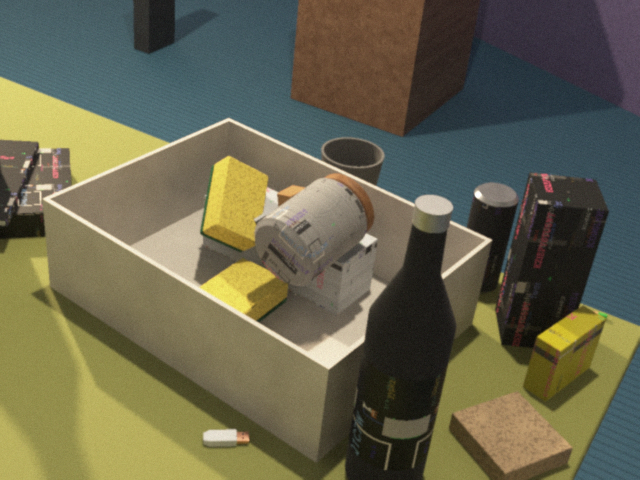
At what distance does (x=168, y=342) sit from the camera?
3.196 feet

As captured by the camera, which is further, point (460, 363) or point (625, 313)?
point (625, 313)

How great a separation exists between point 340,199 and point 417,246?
0.281 metres

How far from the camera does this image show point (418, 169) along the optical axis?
3.228 metres

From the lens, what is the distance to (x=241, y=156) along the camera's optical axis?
123.1 centimetres

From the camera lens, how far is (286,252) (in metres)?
0.986

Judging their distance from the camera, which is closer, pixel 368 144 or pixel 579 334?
pixel 579 334

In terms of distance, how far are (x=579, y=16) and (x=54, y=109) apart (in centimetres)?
294.1

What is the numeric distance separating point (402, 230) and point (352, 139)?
17.6 centimetres

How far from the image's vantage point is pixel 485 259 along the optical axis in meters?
1.044

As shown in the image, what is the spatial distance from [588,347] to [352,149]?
0.406 meters

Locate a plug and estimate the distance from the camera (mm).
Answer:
[225,438], 899 mm

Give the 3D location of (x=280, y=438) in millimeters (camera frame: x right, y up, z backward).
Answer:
(-39, -196, -916)

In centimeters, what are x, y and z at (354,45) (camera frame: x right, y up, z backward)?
(12.5, 70.4, -335.2)

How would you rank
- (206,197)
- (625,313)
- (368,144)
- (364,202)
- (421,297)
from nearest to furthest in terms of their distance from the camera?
1. (421,297)
2. (364,202)
3. (206,197)
4. (368,144)
5. (625,313)

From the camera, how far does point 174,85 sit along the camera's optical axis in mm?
3610

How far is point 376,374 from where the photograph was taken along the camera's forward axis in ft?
2.602

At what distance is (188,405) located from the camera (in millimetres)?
943

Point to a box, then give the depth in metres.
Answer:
(563, 352), 0.966 metres
